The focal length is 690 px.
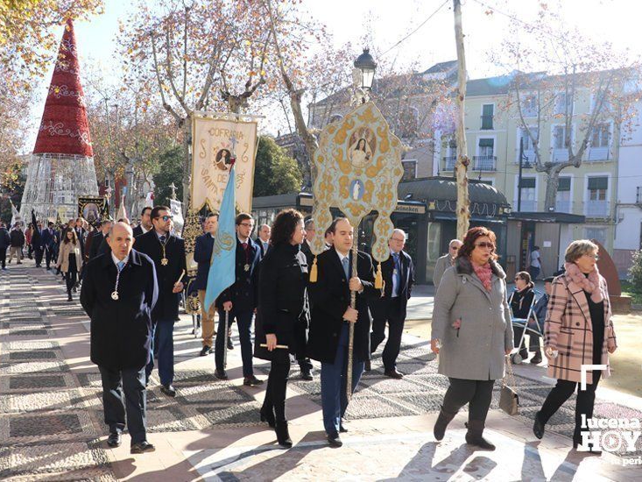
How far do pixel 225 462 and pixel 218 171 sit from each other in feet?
19.0

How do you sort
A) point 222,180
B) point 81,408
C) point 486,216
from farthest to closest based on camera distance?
point 486,216
point 222,180
point 81,408

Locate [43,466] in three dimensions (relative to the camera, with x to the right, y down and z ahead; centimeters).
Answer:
(-188, 152, 461)

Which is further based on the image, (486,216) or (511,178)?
(511,178)

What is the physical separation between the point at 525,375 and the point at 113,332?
18.5 ft

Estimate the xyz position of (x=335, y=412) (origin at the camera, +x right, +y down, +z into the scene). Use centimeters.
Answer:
(11, 133, 539)

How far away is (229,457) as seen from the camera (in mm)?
5022

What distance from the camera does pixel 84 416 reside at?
5891 millimetres

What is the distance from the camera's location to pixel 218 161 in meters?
9.98

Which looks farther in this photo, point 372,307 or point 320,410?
point 372,307

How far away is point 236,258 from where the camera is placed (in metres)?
7.72

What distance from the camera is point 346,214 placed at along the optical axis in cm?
628

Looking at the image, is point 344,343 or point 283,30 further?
point 283,30

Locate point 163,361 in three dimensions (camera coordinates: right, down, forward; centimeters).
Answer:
(-156, 119, 681)

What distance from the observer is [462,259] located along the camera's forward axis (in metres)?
5.31

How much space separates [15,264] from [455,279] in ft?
90.7

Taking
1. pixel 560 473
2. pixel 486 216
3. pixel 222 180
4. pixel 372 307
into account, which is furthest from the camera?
pixel 486 216

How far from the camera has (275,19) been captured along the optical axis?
15.9 metres

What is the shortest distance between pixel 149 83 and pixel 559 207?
30.4m

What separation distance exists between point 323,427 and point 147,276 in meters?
2.02

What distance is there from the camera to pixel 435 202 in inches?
951

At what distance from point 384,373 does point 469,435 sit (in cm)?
291

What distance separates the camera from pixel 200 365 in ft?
27.4
